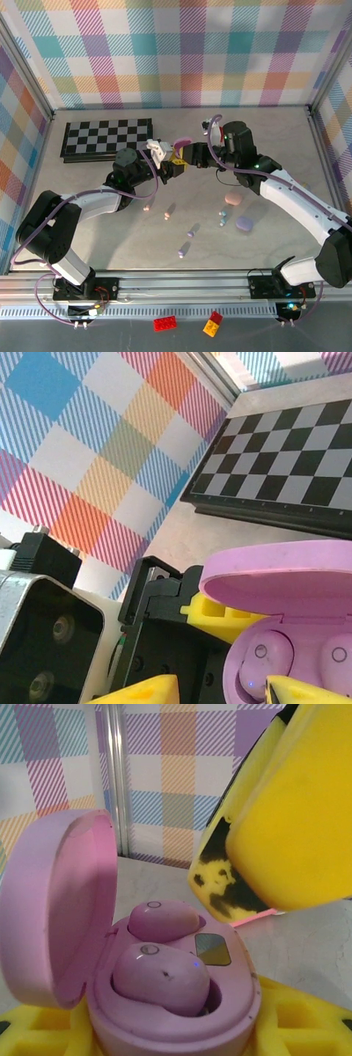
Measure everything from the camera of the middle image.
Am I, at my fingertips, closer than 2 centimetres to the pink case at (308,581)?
No
